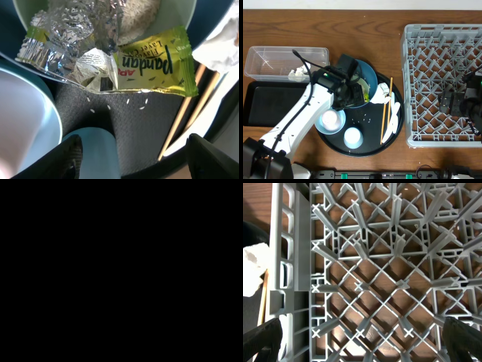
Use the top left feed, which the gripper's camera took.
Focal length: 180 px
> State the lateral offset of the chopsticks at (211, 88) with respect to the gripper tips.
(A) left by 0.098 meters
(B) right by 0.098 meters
(B)
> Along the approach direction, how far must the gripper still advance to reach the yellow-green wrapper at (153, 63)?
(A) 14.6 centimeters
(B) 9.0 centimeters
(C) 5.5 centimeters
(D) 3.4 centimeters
(C)
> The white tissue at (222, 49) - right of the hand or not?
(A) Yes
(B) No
(A)
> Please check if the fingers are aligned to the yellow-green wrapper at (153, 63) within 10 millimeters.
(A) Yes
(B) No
(B)
